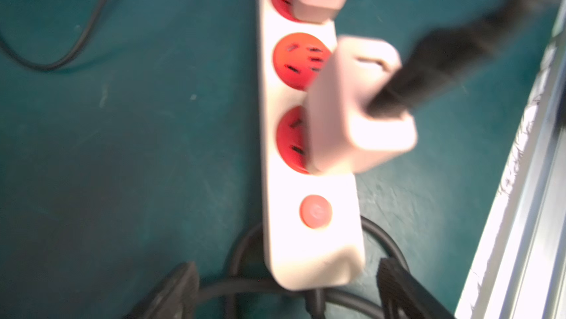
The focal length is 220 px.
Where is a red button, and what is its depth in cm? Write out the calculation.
Position in the image: (316, 213)
Edges: (300, 212), (332, 212)
Span in pixels = 332 - 300 = 32 px
Physical span ~ 1.6 cm
Distance = focal length * physical span / span in pixels = 220 * 1.6 / 32 = 11.0 cm
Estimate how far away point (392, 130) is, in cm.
7.1
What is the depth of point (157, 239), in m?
0.120
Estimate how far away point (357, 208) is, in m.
0.111
